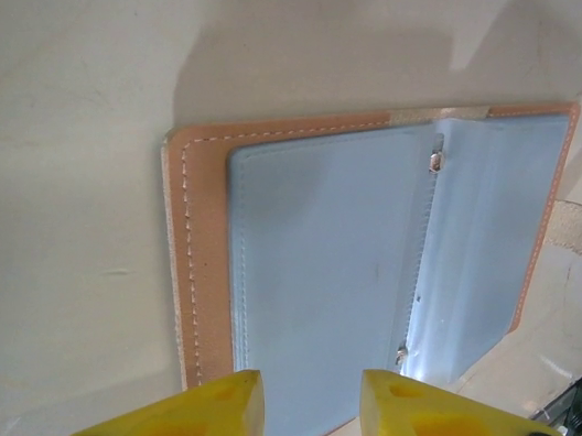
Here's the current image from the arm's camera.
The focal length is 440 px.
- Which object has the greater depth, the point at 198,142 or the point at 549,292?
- the point at 549,292
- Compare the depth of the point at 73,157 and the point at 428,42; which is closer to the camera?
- the point at 73,157
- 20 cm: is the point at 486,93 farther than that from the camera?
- no
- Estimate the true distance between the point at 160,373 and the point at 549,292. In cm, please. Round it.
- around 21 cm
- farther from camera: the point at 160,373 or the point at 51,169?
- the point at 160,373
